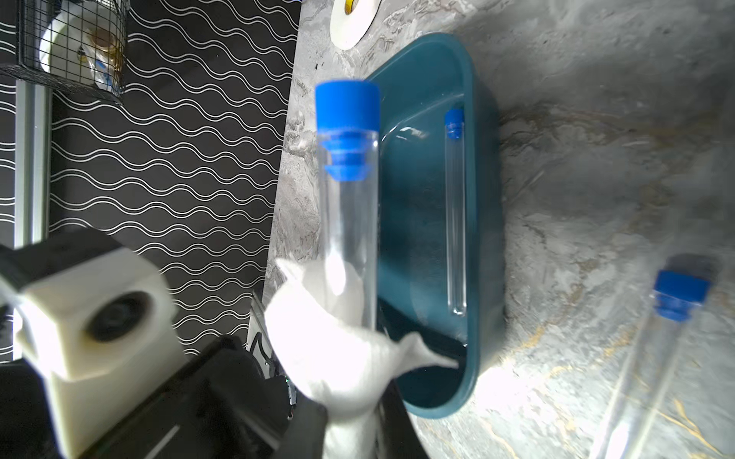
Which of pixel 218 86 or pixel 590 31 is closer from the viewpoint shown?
pixel 590 31

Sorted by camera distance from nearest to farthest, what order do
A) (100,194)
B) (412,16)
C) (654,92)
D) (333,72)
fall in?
(654,92)
(412,16)
(333,72)
(100,194)

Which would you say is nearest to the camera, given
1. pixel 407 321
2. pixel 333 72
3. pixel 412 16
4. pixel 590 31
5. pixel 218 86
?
pixel 590 31

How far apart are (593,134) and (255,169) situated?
62.6 cm

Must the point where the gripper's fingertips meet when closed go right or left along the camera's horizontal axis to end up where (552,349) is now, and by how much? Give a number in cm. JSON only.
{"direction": "right", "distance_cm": 12.5}

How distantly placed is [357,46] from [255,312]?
1.988ft

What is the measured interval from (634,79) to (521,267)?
117 mm

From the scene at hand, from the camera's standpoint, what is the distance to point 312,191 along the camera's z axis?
0.454 metres

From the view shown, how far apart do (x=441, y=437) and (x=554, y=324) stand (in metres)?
0.138

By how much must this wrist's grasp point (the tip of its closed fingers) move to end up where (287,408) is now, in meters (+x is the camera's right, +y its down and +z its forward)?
(-0.038, 0.042, 0.044)

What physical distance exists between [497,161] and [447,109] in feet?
0.239

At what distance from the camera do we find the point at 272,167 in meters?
0.657

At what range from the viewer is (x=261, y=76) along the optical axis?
23.76 inches

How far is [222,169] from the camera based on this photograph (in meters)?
0.596

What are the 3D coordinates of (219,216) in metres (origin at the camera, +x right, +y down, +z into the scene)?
(-0.326, -0.018, 0.613)

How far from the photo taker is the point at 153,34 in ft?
1.595

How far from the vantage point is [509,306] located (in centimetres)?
18.6

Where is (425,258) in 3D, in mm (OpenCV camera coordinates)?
(66, 30, 247)

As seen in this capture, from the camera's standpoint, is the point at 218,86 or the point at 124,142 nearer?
the point at 124,142

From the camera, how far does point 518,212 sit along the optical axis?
0.185m

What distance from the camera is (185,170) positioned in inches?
21.89

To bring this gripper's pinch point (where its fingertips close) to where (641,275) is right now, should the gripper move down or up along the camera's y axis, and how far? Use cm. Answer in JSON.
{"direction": "up", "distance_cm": 2.5}

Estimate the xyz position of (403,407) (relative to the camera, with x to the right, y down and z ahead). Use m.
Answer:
(0.012, 0.045, 0.068)

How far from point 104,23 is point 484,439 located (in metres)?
0.617

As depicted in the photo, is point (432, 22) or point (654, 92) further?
point (432, 22)

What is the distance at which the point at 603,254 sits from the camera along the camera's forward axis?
148 mm

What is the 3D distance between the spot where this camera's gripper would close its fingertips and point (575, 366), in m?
0.147
